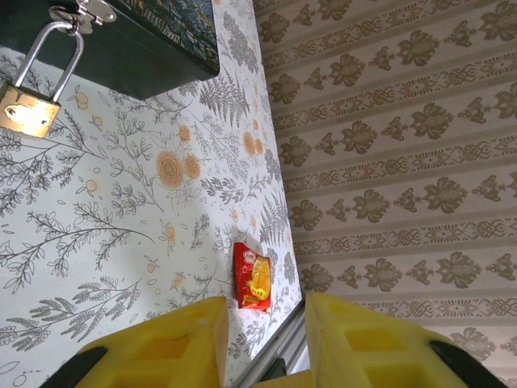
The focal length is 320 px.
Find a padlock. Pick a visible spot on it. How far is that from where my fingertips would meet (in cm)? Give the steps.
Where the fingertips would meet: at (267, 309), depth ≈ 9.4 cm
Padlock: at (27, 112), depth ≈ 18.7 cm
Forward = object depth - fingertip depth = 18.7 - 9.4 = 9.3 cm
Right of the fingertips ≈ -14.2 cm
Down from the fingertips ≈ -8.3 cm
Straight-line distance = sqrt(forward^2 + right^2 + down^2) = sqrt(9.3^2 + (-14.2)^2 + (-8.3)^2) = 18.9 cm
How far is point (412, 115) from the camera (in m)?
0.60
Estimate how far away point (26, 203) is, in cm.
19.6
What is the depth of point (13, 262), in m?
0.18
